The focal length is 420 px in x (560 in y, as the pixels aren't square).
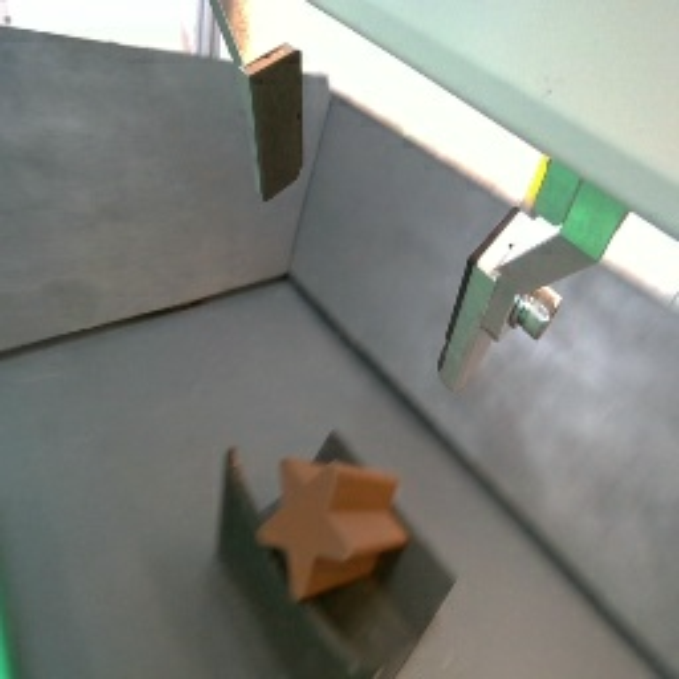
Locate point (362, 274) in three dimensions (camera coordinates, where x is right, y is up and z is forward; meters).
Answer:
(0.036, 0.060, 0.491)

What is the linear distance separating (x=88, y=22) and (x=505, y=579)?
38.44 inches

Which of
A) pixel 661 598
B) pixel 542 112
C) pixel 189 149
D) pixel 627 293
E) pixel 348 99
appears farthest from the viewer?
pixel 348 99

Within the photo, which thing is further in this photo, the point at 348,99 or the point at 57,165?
the point at 348,99

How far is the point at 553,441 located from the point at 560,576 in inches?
3.34

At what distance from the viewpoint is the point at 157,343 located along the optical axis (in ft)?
1.310

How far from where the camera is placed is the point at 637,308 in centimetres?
38.1

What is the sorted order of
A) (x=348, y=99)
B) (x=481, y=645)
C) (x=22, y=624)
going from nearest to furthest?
(x=22, y=624) → (x=481, y=645) → (x=348, y=99)

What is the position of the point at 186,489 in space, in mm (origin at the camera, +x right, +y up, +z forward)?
(-107, -82, 307)

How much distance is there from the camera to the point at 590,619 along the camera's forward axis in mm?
322

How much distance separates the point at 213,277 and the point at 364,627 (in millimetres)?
313

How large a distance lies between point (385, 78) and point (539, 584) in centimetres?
52.7

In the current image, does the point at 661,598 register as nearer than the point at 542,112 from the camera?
No

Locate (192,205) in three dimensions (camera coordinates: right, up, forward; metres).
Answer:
(-0.151, 0.112, 0.451)

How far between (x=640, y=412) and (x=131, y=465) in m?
0.420

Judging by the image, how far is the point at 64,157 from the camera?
1.231 feet

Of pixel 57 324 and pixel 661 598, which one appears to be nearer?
pixel 661 598

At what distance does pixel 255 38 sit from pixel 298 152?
32 mm

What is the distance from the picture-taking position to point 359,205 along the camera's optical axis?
523 mm

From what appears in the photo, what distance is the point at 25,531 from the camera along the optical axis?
0.259 m

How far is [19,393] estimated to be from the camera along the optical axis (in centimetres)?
32.2

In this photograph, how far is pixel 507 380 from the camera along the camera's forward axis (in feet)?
1.312

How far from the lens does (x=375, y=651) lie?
259 mm
